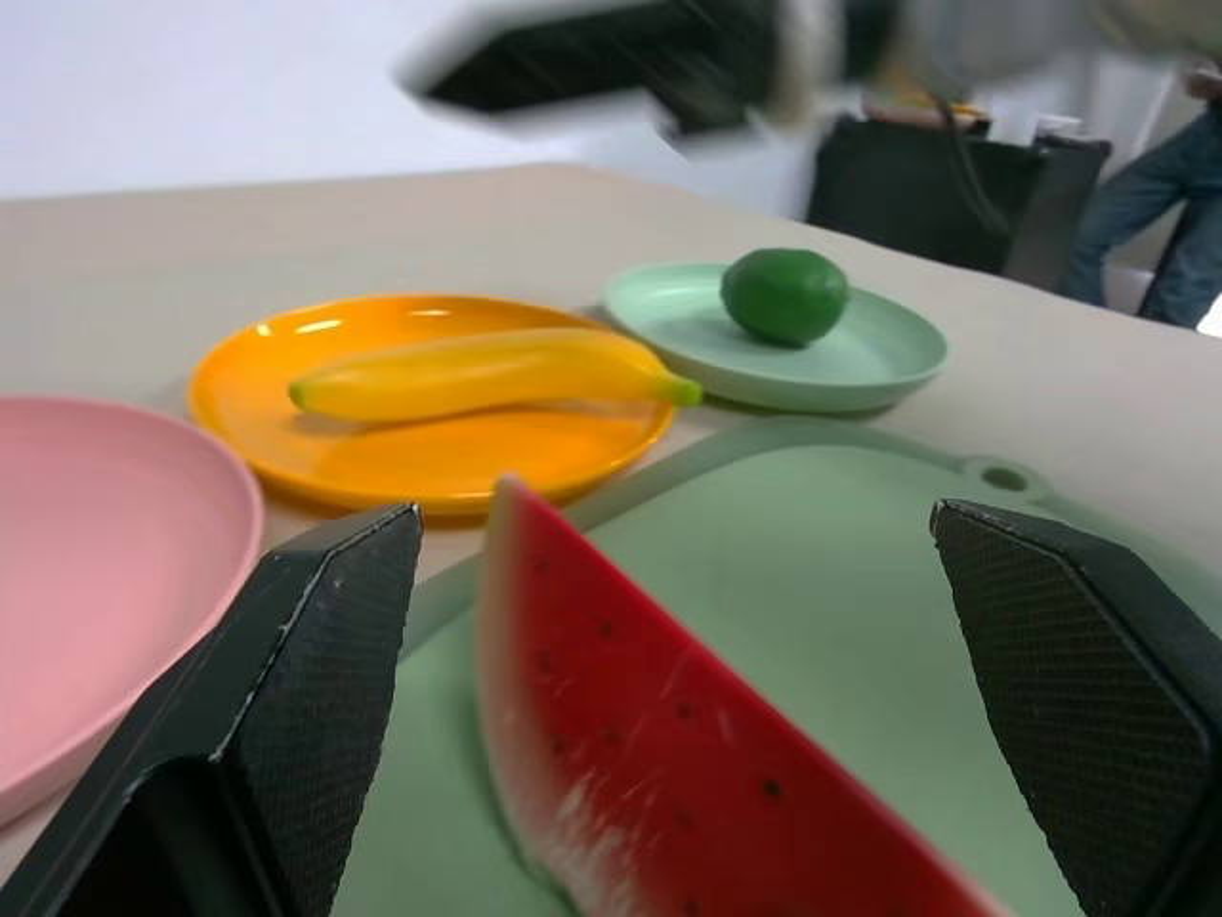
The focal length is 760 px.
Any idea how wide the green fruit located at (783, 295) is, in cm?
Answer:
Approx. 7.1 centimetres
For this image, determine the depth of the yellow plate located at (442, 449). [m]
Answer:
Approx. 0.304 metres
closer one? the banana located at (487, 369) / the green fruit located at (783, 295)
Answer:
The banana
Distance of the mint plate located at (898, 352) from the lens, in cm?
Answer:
Approx. 42.7 centimetres
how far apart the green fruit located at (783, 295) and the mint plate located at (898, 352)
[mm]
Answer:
Approx. 79 millimetres
